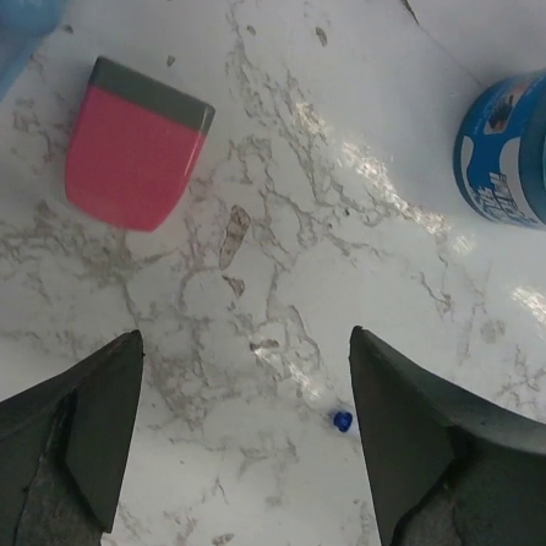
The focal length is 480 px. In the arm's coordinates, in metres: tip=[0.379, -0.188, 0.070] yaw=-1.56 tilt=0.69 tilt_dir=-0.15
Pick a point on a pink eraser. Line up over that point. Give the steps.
Pink eraser: at (138, 136)
Where the gripper would land: (229, 299)
Offset right in the picture ≈ -0.032 m
Offset up in the picture ≈ 0.064 m
Picture right, in the arm's axes = (cos(yaw), sin(yaw)) = (cos(-1.56), sin(-1.56)) = (0.011, -1.000)
Picture up, in the arm's axes = (-sin(yaw), cos(yaw)) = (1.000, 0.011)
Move = offset right · picture right + offset up · picture up = -0.032 · (0.011, -1.000) + 0.064 · (1.000, 0.011) = (0.064, 0.033) m
Goal = tip + move = (0.379, -0.188) + (0.064, 0.033) = (0.443, -0.155) m
Distance to move = √(0.064² + 0.033²) = 0.072 m
Lined up already (within 0.02 m)? 0.072 ≥ 0.02, so no
